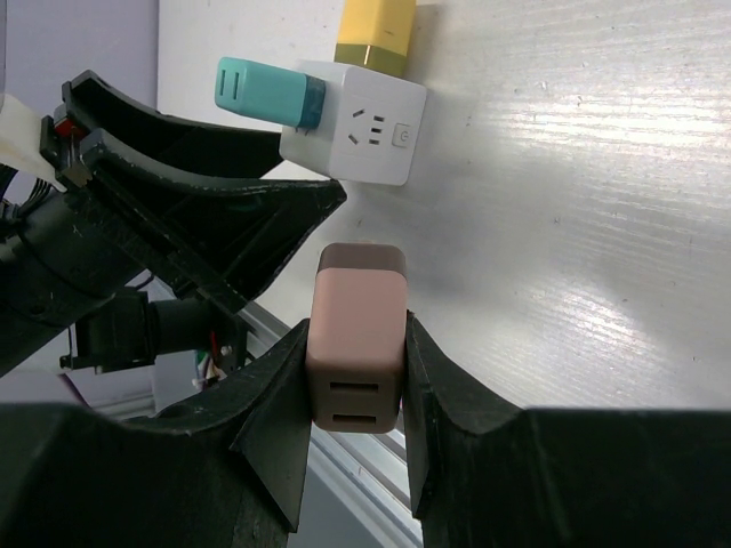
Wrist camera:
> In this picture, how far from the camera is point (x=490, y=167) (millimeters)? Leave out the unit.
227
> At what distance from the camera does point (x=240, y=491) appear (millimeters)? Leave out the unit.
74
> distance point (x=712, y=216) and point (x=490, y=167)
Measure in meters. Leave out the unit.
0.099
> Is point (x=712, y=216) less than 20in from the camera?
yes
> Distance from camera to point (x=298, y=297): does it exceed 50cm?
no
